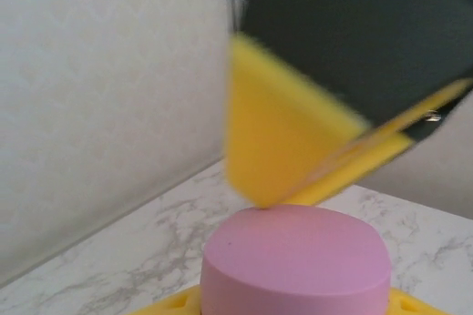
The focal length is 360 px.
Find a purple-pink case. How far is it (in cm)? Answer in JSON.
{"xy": [294, 274], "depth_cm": 6.1}
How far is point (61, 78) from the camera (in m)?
0.507
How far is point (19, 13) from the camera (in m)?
0.442
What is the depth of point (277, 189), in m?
0.088
